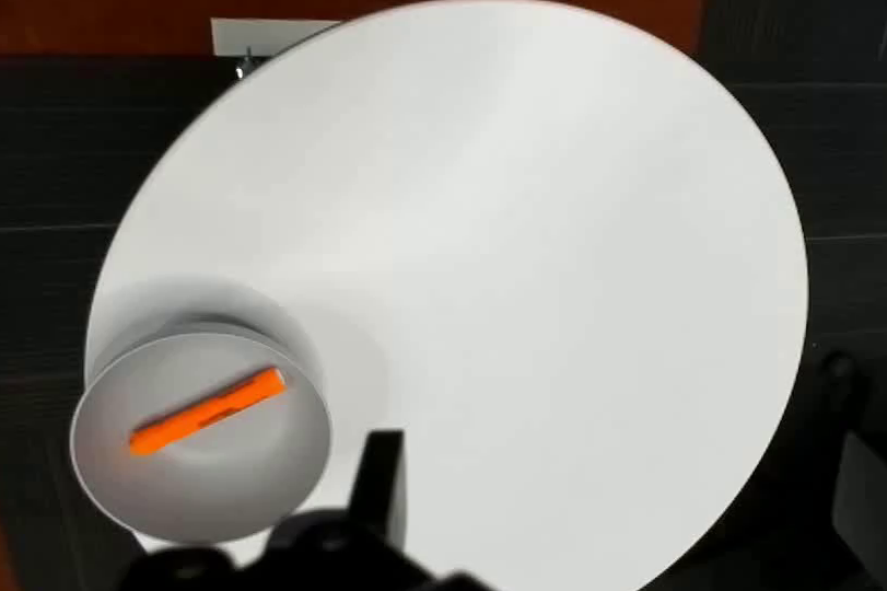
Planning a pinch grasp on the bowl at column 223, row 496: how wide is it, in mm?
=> 166 mm
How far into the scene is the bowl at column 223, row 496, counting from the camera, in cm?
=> 61.2 cm
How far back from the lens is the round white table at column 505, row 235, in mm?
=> 610 mm
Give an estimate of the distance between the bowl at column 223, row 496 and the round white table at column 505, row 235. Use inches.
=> 11.5 in
